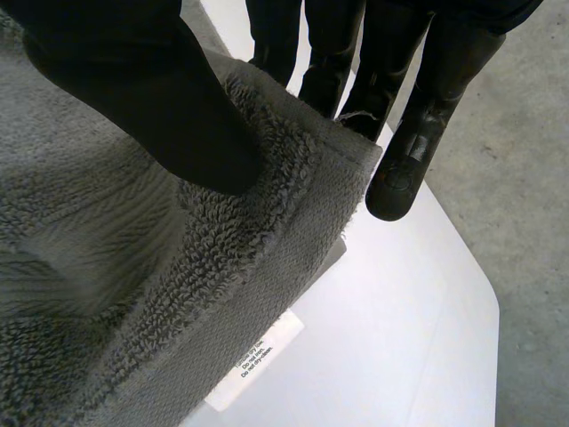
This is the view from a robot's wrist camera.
The point at [413, 369] has a depth from the camera of 316mm.
The real-world distance between the point at [443, 310] and the white care label near [260, 358] is approximately 295mm.
In this image, the depth of the white care label near [260, 358] is roughly 208mm.
